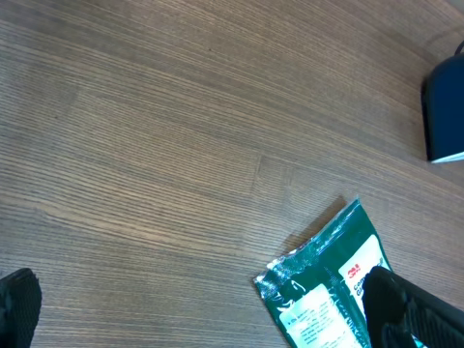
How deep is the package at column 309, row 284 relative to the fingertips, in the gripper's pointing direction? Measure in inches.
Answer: 5.7in
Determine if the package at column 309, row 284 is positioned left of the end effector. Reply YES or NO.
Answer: NO
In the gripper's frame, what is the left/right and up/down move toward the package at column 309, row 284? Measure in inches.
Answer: right: 3.8in, then down: 5.7in
